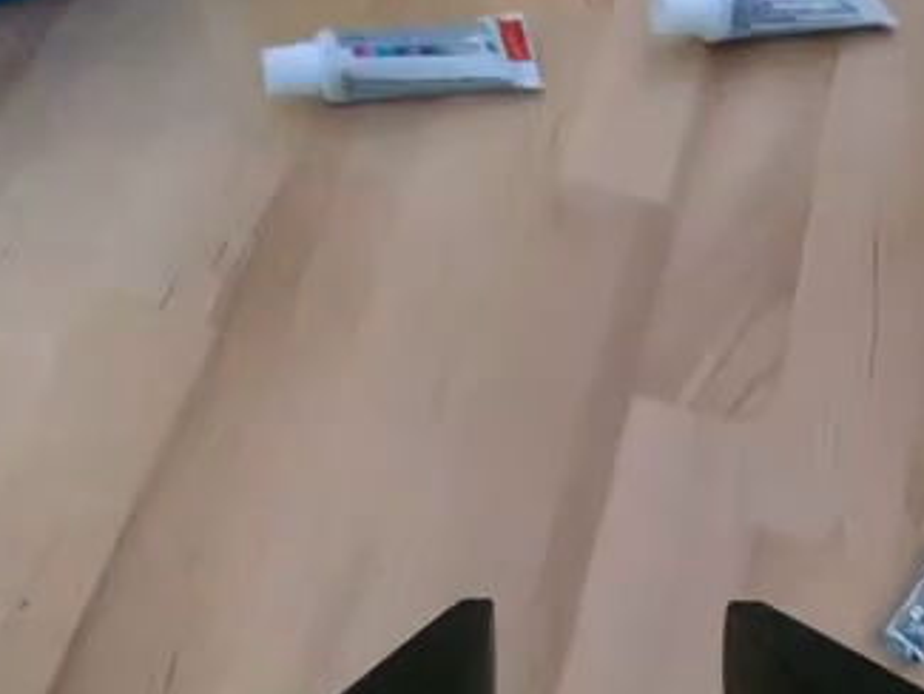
1. I'm trying to aim at the white toothpaste tube at x=356, y=66 — tell me the sideways and up/down shift. Reply in plain English.
Aligning the claw with the white toothpaste tube at x=356, y=66 in the end effector's frame takes 7.3 centimetres to the left and 8.5 centimetres up.
2. In gripper-forward terms, how far away is the white toothpaste tube at x=356, y=66 from the tips? Reply in plain English.
Along the tool axis, the white toothpaste tube at x=356, y=66 sits beyond the tool tip by 26.1 centimetres.
